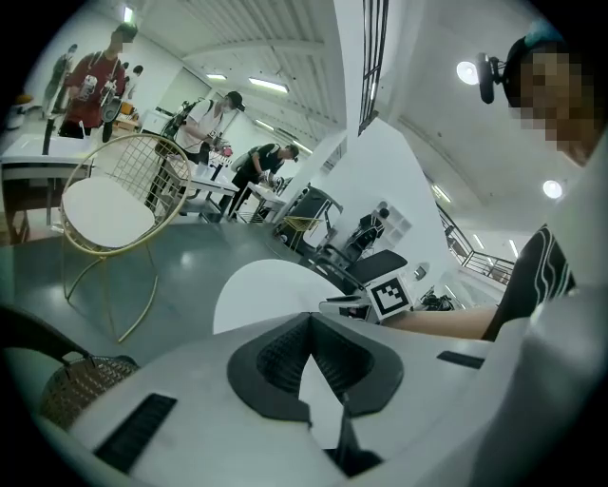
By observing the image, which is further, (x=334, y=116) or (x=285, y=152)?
(x=334, y=116)

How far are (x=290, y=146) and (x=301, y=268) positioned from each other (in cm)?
220.1

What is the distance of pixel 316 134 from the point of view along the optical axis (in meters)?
3.86

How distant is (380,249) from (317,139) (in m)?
4.00

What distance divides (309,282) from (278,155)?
2238 millimetres

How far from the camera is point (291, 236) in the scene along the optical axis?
2333mm

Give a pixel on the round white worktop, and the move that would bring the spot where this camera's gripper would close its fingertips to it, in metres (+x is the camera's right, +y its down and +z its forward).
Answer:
(250, 284), offset (-0.137, 0.042, 0.197)

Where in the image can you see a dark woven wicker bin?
[71, 386]

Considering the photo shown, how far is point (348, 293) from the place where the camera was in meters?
0.97

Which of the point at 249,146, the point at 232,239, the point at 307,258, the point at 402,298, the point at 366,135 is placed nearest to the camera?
the point at 402,298

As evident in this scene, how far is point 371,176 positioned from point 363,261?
2.67 metres

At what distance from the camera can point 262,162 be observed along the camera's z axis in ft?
6.77

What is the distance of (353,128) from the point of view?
247.3 centimetres

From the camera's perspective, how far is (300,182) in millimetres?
2619

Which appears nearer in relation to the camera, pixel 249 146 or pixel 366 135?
pixel 366 135

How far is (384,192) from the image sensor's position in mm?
3028

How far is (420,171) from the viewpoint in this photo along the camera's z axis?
273.9 cm

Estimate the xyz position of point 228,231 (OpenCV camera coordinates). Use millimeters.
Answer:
(-933, -132, 1576)

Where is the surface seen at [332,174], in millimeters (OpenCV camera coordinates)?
(621, -1666, 3294)

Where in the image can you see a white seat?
(100, 209)
